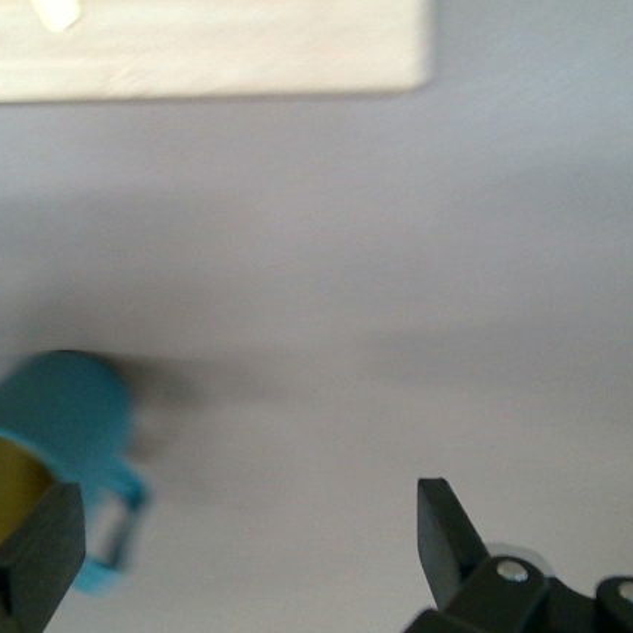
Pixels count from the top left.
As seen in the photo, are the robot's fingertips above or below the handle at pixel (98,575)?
above
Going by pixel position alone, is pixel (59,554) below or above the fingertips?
below
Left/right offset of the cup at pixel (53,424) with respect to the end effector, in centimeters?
9.1 centimeters to the left
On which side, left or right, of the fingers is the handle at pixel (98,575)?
left
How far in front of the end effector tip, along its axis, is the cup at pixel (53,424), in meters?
approximately 0.082 meters
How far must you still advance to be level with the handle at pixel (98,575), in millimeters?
approximately 96 millimeters
